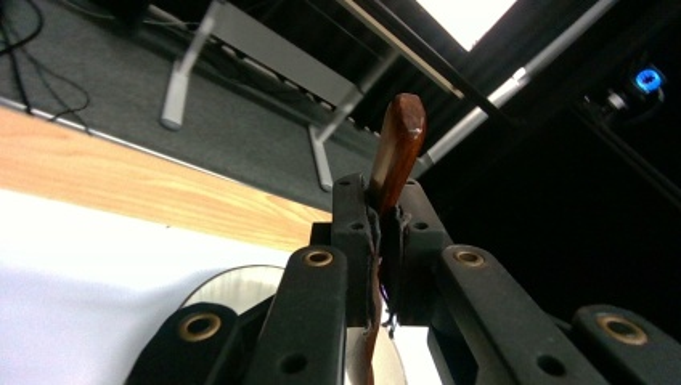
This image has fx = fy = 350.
point <487, 42> z-depth: 2.1 m
point <328, 40> depth value: 1.8 m
point <657, 140> z distance from camera: 1.2 m
real distance point <328, 40> to point <657, 140>: 1.4 m
measured distance point <508, 58> to point <63, 279>: 2.6 m
direct distance point <216, 77>–point <145, 133>: 0.7 m
